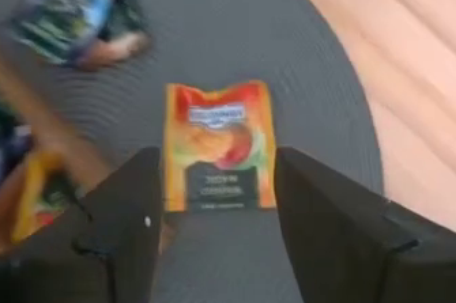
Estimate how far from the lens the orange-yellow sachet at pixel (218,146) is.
I'd estimate 262 millimeters.
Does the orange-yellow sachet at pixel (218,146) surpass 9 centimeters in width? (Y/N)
N
